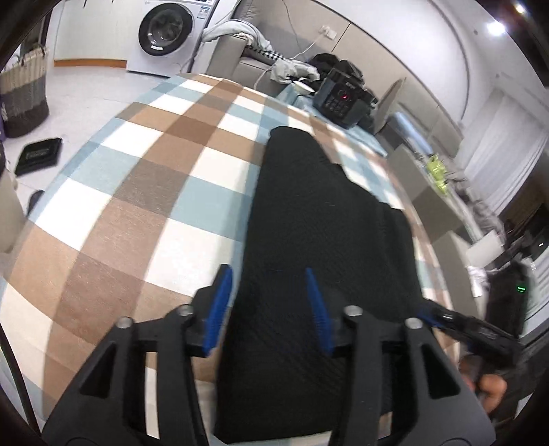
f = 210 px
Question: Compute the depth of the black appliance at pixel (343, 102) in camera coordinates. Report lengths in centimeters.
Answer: around 86.1 centimeters

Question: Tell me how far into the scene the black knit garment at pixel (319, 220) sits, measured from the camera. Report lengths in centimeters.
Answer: around 21.1 centimeters

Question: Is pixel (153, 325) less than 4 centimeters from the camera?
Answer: nope

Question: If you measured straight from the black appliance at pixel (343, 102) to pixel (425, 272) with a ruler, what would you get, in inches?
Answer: around 33.2 inches

